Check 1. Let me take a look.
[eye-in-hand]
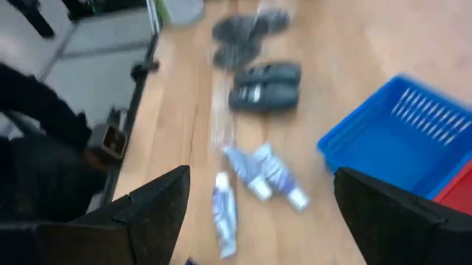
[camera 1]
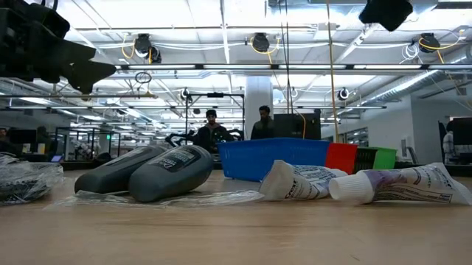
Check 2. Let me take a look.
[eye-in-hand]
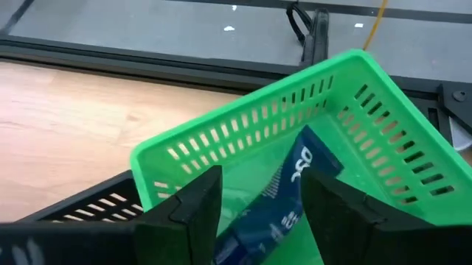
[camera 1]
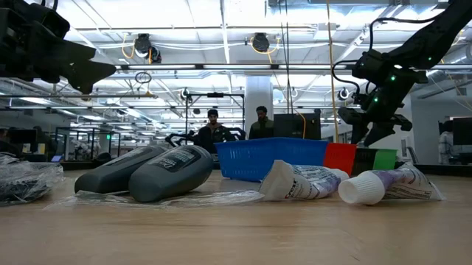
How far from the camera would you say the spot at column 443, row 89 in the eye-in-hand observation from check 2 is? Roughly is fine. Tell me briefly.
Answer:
About 17 centimeters from the camera.
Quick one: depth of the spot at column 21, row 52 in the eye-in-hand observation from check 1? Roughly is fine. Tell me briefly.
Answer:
217 centimeters or so.
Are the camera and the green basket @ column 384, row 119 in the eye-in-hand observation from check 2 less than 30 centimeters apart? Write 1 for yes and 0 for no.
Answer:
1
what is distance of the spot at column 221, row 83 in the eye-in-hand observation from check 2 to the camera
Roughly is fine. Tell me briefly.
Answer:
Roughly 20 centimeters.
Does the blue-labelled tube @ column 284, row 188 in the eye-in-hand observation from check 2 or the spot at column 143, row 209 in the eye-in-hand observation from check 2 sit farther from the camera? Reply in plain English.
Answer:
Farther: the blue-labelled tube @ column 284, row 188 in the eye-in-hand observation from check 2
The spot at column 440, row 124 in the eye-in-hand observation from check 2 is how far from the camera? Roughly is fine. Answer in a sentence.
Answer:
Its depth is about 17 centimeters.
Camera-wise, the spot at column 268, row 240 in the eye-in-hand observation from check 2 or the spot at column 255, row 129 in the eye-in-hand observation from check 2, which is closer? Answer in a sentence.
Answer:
I'd say the spot at column 268, row 240 in the eye-in-hand observation from check 2.
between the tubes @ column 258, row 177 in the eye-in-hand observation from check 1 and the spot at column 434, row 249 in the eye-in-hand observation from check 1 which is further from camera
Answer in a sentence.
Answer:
The tubes @ column 258, row 177 in the eye-in-hand observation from check 1 is deeper.
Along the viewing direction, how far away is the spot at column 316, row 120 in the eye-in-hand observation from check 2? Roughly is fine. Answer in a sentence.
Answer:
The camera is 19 centimeters from the spot at column 316, row 120 in the eye-in-hand observation from check 2.
